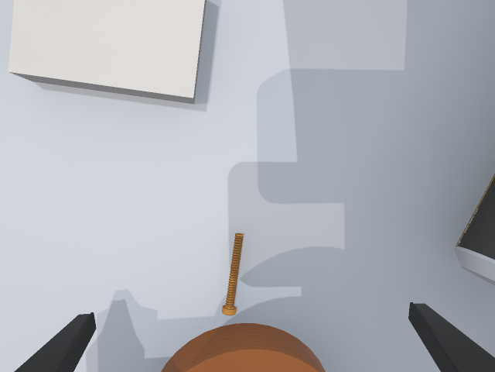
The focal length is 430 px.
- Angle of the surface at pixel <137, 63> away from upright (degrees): 90
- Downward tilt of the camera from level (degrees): 82
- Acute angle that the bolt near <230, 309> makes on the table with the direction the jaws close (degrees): 80
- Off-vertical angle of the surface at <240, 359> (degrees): 90
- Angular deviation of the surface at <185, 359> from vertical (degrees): 0
